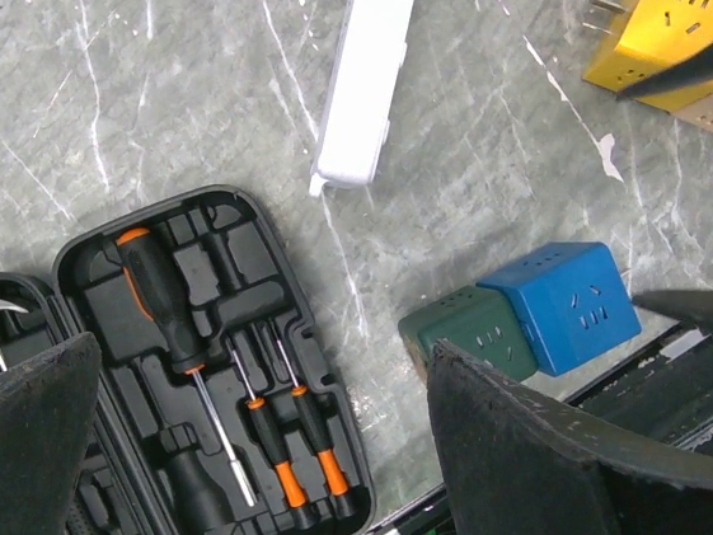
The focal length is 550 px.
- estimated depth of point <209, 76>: 0.357 m.
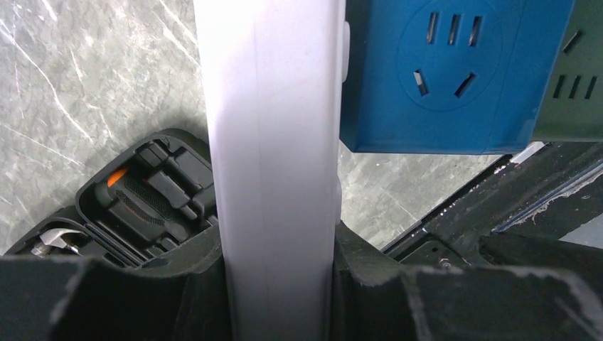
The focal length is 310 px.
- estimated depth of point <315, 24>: 0.062 m.
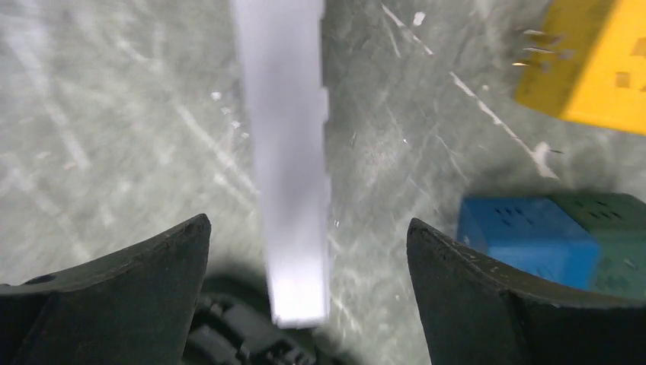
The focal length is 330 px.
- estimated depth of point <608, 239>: 0.190 m.
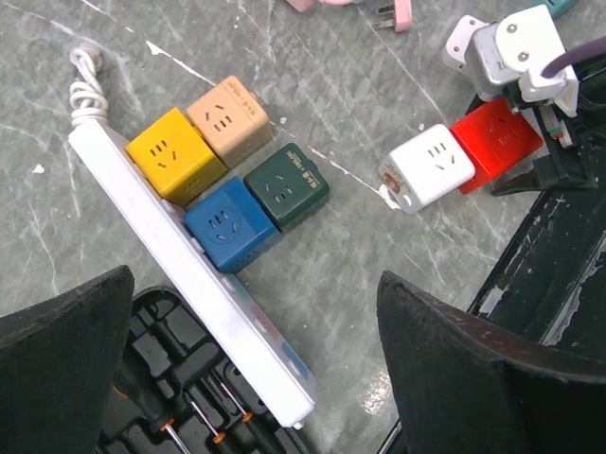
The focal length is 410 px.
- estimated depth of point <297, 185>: 0.351 m.
